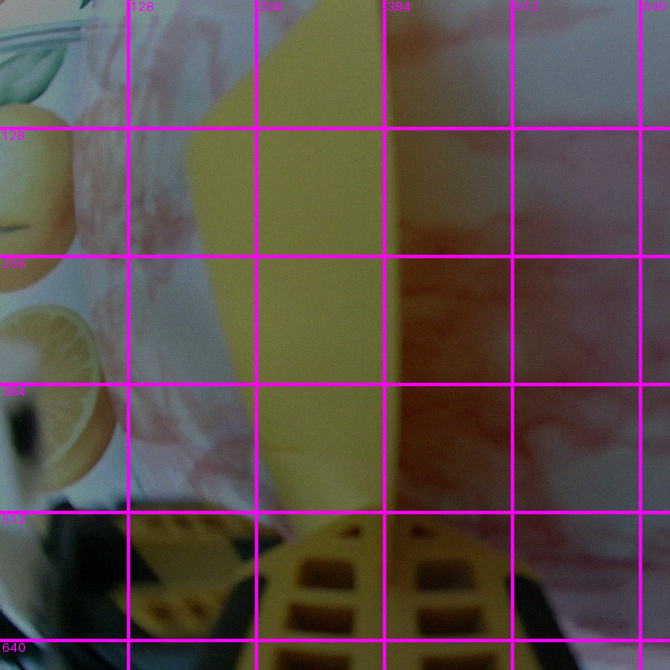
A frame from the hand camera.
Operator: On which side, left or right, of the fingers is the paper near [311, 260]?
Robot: Left
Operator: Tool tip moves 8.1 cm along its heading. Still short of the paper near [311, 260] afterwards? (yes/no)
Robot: No
